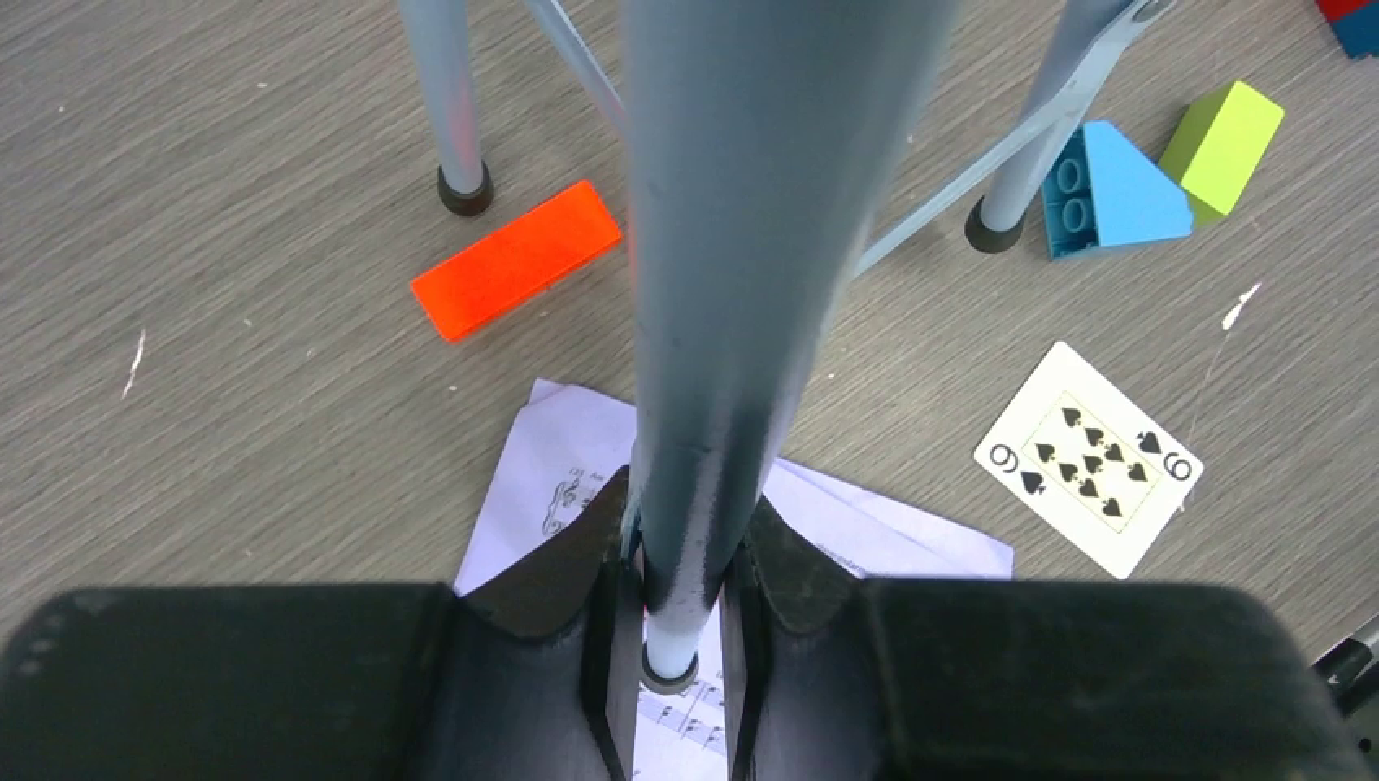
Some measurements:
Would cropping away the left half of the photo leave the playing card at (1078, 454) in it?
Yes.

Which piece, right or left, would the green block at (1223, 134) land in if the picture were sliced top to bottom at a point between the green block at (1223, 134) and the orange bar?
Right.

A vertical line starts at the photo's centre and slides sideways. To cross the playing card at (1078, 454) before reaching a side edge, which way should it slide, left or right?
Right.

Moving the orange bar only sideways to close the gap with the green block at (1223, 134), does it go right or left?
Right.

